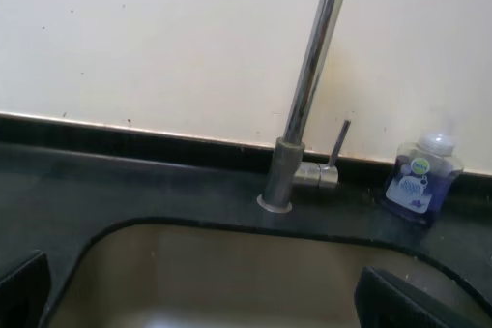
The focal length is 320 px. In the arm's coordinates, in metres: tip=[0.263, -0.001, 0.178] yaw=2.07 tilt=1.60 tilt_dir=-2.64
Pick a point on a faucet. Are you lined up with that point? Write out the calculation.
Faucet: at (291, 171)
Going straight down, the gripper lands: below the image
Error right in the image ~ 0.121 m
Error up in the image ~ 0.291 m
Image right, in the arm's axes = (cos(yaw), sin(yaw)) = (cos(2.07), sin(2.07)) = (-0.479, 0.878)
Image up, in the arm's axes = (-sin(yaw), cos(yaw)) = (-0.878, -0.479)
Move = error right * image right + error up * image up = 0.121 * (-0.479, 0.878) + 0.291 * (-0.878, -0.479) = (-0.313, -0.033) m
Goal = tip + move = (0.263, -0.001) + (-0.313, -0.033) = (-0.050, -0.034) m
Distance to move = sqrt((-0.313)**2 + (-0.033)**2) = 0.315 m
Lined up (within 0.02 m)? 0.315 >= 0.02, so no
